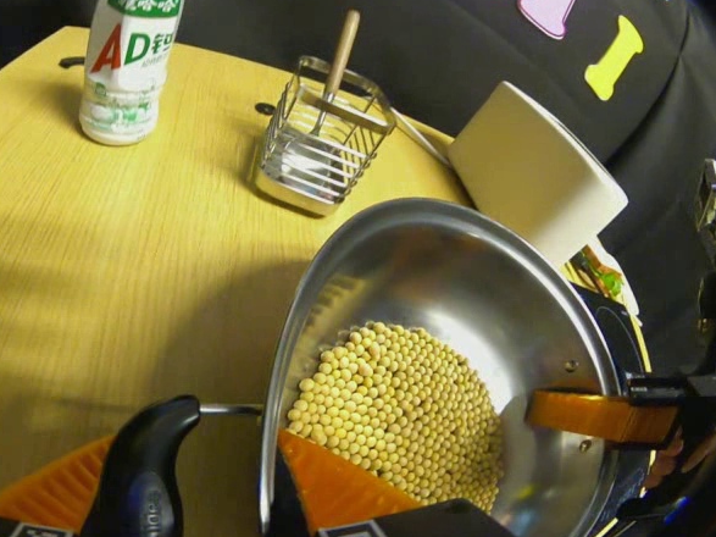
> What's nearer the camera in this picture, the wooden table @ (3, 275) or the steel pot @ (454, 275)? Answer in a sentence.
I'd say the wooden table.
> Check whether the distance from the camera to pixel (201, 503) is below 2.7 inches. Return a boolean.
false
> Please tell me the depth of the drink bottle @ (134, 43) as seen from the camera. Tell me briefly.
Around 7.1 inches.
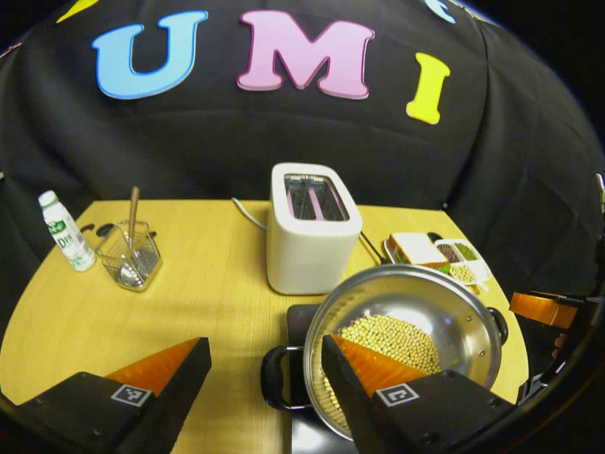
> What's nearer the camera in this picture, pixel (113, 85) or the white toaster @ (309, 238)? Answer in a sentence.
I'd say the white toaster @ (309, 238).
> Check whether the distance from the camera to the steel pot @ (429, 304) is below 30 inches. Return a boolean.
true
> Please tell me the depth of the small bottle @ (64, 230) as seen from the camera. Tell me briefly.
Around 10.6 inches.
